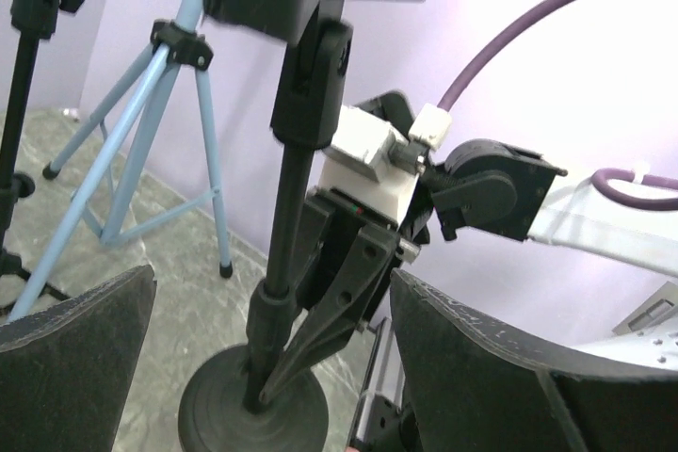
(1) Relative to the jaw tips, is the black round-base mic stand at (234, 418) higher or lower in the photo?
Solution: lower
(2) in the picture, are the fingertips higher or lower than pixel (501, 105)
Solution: lower
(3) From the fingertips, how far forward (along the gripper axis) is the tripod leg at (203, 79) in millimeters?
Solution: about 292 millimeters
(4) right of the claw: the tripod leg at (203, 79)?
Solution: no
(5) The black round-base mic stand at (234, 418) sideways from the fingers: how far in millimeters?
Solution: 30 millimeters to the left
